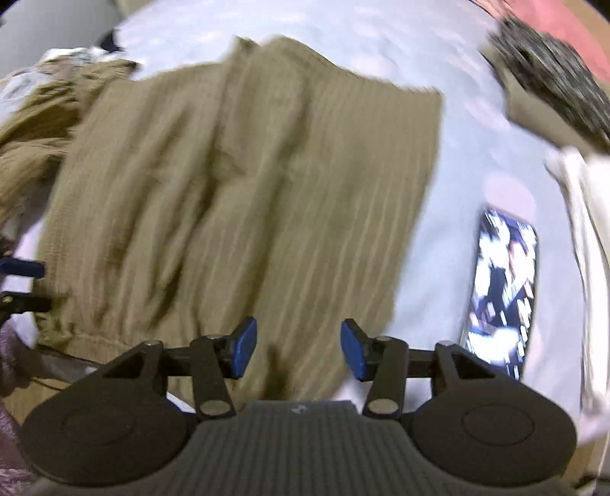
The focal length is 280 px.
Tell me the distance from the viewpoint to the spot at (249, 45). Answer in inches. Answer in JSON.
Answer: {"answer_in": 11.6}
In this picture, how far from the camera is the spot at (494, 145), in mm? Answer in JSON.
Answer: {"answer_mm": 268}
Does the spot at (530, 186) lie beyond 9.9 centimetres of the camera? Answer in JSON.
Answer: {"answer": true}
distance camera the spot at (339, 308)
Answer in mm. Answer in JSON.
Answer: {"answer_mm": 215}
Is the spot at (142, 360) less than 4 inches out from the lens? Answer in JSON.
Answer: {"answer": true}
